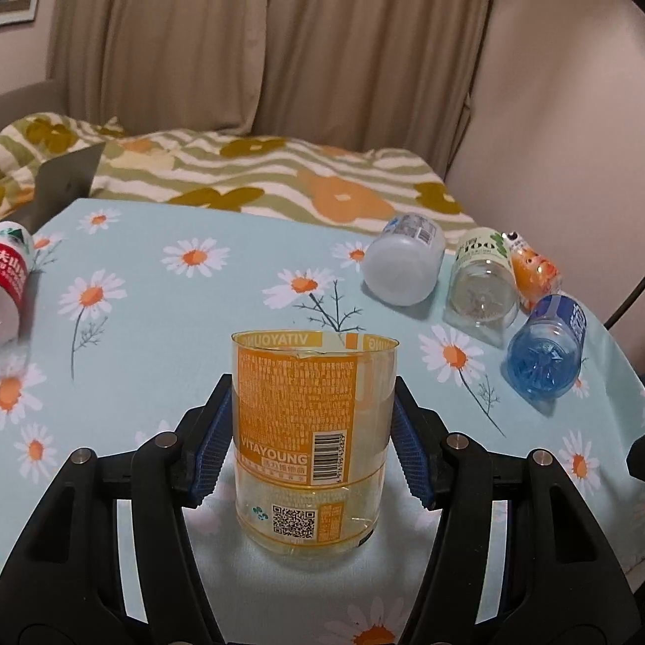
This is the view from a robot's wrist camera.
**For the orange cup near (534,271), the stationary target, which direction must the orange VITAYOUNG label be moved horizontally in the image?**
right

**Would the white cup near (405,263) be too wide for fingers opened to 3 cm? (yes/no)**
yes

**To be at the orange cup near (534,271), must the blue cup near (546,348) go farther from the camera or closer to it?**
farther

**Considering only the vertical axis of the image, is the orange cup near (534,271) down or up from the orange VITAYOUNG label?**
up

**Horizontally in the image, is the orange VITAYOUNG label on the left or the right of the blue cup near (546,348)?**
left

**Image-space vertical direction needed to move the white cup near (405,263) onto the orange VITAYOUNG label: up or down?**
down

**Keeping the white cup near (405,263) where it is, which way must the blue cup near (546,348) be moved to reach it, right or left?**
left

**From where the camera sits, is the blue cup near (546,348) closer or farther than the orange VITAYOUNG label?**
farther

